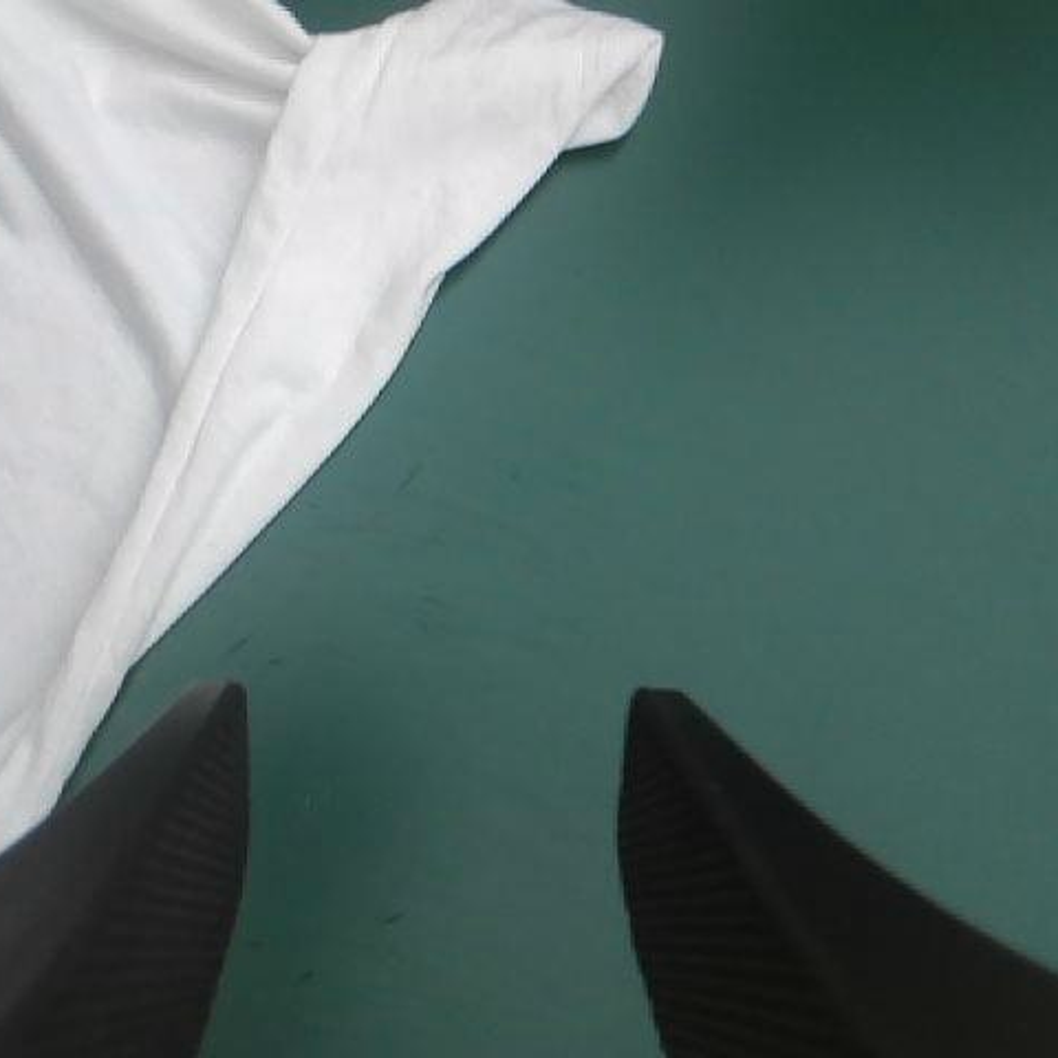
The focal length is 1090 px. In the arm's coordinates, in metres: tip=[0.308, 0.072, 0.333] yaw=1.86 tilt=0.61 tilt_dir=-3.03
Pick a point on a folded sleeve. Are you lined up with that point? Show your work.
Folded sleeve: pixel (497, 113)
Going straight down, the gripper lands at: (330, 749)
Offset right in the image ≈ 0.056 m
Offset up in the image ≈ 0.242 m
Image right, in the arm's axes = (cos(yaw), sin(yaw)) = (cos(1.86), sin(1.86)) = (-0.285, 0.958)
Image up, in the arm's axes = (-sin(yaw), cos(yaw)) = (-0.958, -0.285)
Move = offset right × image right + offset up × image up = 0.056 × (-0.285, 0.958) + 0.242 × (-0.958, -0.285) = (-0.248, -0.015) m
Target = tip + move = (0.308, 0.072) + (-0.248, -0.015) = (0.060, 0.057) m
Distance to move = √((-0.248)² + (-0.015)²) = 0.248 m
Lined up (within 0.02 m)? 0.248 ≥ 0.02, so no
